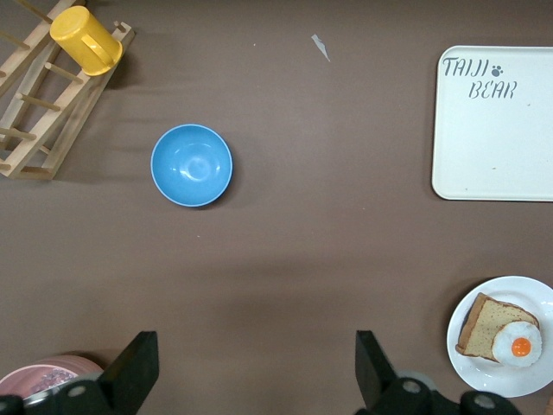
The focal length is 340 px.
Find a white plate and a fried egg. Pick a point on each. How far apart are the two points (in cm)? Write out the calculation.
White plate: pixel (494, 91), depth ≈ 58.2 cm
Fried egg: pixel (517, 343), depth ≈ 57.4 cm
Offset across the image ≈ 44.1 cm
Depth offset = 58.2 − 57.4 = 0.8 cm
Distance = √(offset across the image² + depth offset²) = √(44.1² + 0.8²) = 44.1 cm
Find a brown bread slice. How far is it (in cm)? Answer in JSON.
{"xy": [490, 315], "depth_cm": 57.6}
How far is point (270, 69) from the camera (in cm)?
58.4
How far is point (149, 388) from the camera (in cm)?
13.8
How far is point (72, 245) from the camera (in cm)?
61.0
